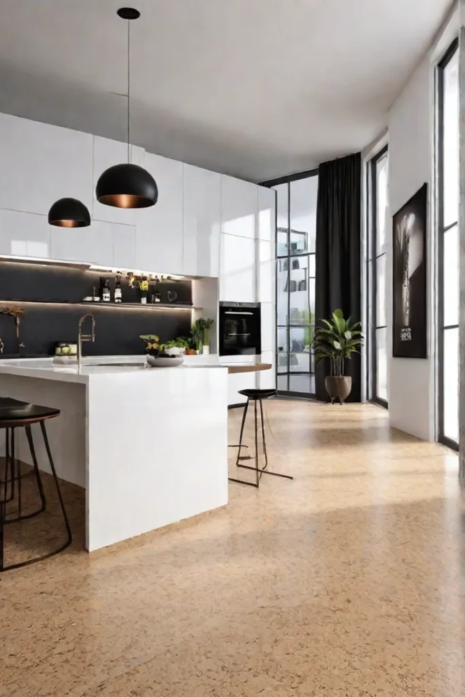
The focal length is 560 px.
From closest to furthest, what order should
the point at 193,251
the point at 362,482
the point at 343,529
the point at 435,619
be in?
the point at 435,619 < the point at 343,529 < the point at 362,482 < the point at 193,251

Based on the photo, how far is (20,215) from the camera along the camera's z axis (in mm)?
5465

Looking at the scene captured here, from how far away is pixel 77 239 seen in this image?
19.4ft

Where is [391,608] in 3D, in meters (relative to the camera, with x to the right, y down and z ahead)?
(0.59, 0.96, 2.08)

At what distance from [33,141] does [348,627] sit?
17.2ft

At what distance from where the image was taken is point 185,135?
6926 mm

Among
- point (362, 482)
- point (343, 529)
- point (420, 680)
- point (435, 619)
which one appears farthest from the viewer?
point (362, 482)

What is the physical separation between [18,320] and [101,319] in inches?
44.6

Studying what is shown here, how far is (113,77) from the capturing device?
5.31 meters

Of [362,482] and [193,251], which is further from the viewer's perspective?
[193,251]

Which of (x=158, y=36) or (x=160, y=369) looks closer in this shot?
(x=160, y=369)

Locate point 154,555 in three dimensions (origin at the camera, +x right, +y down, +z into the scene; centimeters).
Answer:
(-36, 96, 259)

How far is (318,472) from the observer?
4.12 m

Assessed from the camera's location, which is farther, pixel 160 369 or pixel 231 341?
pixel 231 341

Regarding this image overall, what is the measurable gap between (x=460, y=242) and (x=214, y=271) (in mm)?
6071

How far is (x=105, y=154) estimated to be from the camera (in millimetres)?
6090

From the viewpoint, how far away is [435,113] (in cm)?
502

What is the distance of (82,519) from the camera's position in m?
3.12

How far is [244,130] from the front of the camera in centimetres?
680

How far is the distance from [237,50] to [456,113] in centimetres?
197

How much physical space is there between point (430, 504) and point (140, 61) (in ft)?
14.3

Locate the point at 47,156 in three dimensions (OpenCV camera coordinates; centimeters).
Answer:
(-186, -192, 562)

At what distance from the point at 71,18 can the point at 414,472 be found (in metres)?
4.32
